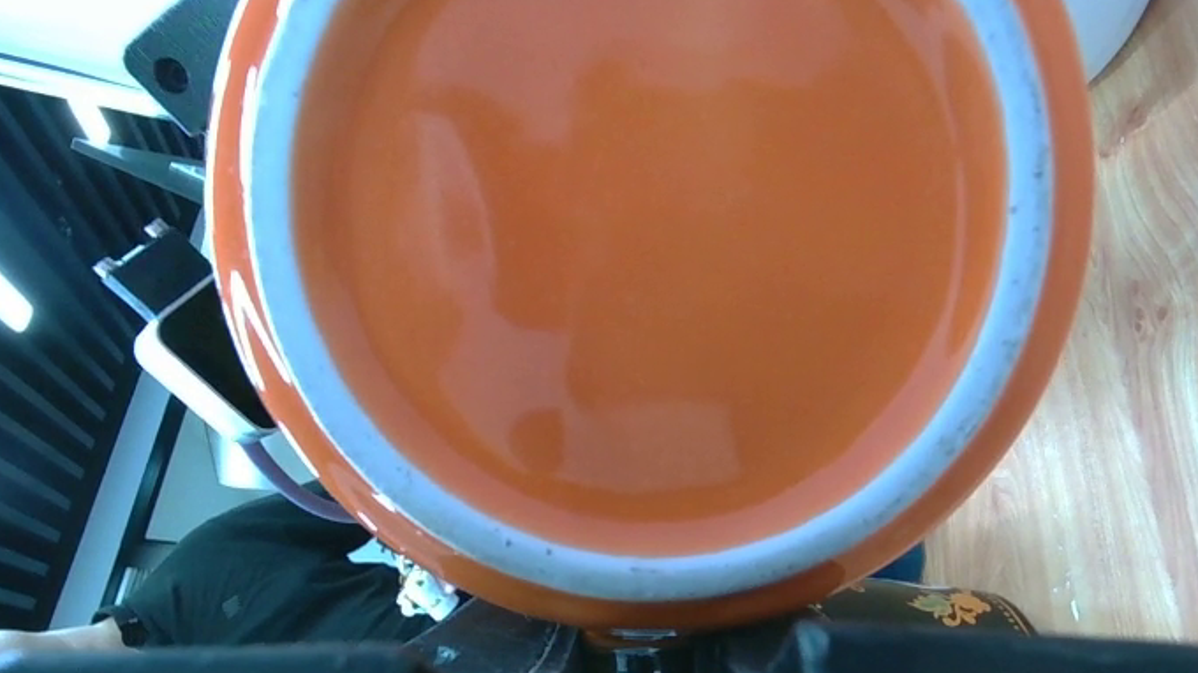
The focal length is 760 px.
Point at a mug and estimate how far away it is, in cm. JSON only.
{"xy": [650, 242], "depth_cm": 8.0}
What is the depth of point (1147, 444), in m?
0.292
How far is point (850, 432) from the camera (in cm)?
8.0
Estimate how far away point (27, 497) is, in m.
3.491
